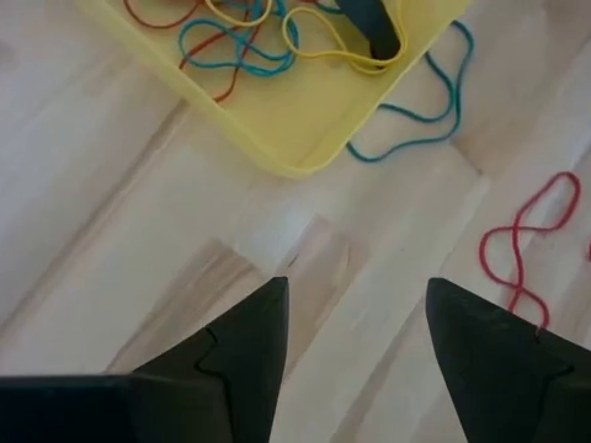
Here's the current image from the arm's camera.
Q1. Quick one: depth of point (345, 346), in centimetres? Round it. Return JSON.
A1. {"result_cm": 24}

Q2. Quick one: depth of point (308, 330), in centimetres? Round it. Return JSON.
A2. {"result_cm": 24}

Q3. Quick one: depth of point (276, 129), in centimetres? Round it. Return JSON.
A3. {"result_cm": 24}

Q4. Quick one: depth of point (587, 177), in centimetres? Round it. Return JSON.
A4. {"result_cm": 28}

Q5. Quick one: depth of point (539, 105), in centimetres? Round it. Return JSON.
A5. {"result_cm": 27}

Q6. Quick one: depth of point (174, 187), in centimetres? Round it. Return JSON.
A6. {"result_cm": 23}

